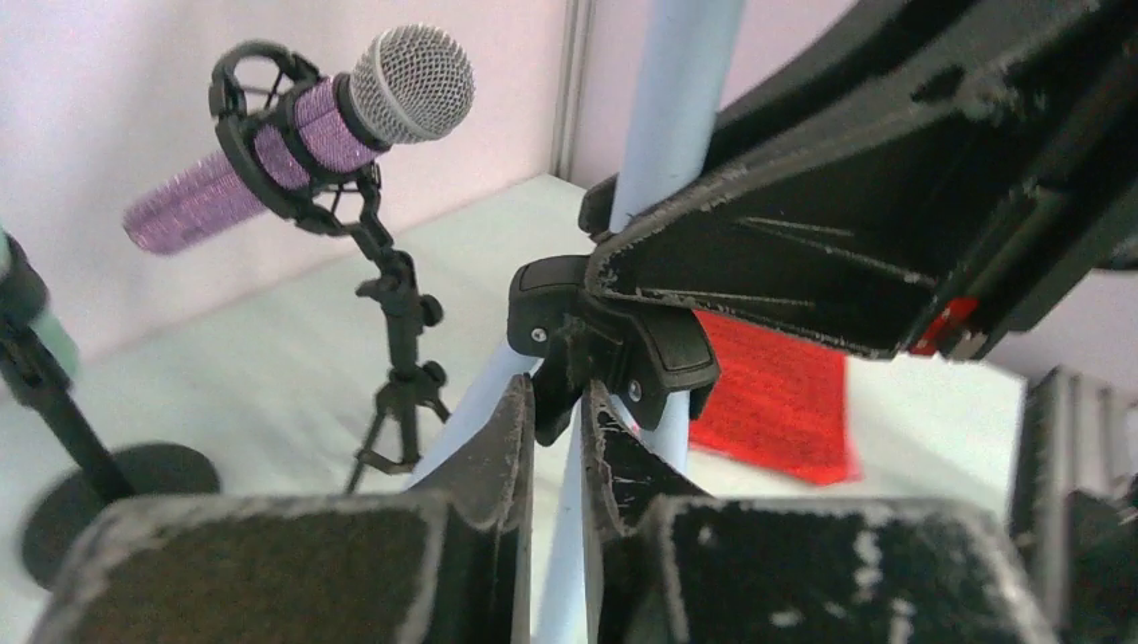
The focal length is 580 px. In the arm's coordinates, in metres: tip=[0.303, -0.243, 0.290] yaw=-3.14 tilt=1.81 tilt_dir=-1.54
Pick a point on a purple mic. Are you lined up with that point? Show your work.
Purple mic: pixel (408, 81)
Where the gripper would land if it went straight down: (566, 392)
Error right in the image ≈ -0.073 m
Error up in the image ≈ 0.152 m
Image right, in the arm's axes = (cos(yaw), sin(yaw)) = (cos(-3.14), sin(-3.14)) = (-1.000, -0.002)
Image up, in the arm's axes = (-sin(yaw), cos(yaw)) = (0.002, -1.000)
Move = error right × image right + error up × image up = -0.073 × (-1.000, -0.002) + 0.152 × (0.002, -1.000) = (0.073, -0.152) m
New position = tip + move = (0.303, -0.243) + (0.073, -0.152) = (0.376, -0.395) m
Length of the move = √(0.073² + (-0.152)²) = 0.169 m
Lined up (within 0.02 m)? 0.169 ≥ 0.02, so no
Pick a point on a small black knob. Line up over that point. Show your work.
Small black knob: pixel (432, 309)
Where the gripper would land if it went straight down: (566, 392)
Error right in the image ≈ -0.078 m
Error up in the image ≈ 0.191 m
Image right, in the arm's axes = (cos(yaw), sin(yaw)) = (cos(-3.14), sin(-3.14)) = (-1.000, -0.002)
Image up, in the arm's axes = (-sin(yaw), cos(yaw)) = (0.002, -1.000)
Move = error right × image right + error up × image up = -0.078 × (-1.000, -0.002) + 0.191 × (0.002, -1.000) = (0.078, -0.191) m
New position = tip + move = (0.303, -0.243) + (0.078, -0.191) = (0.381, -0.434) m
Length of the move = √(0.078² + (-0.191)²) = 0.206 m
Lined up already (within 0.02 m)? 0.206 ≥ 0.02, so no
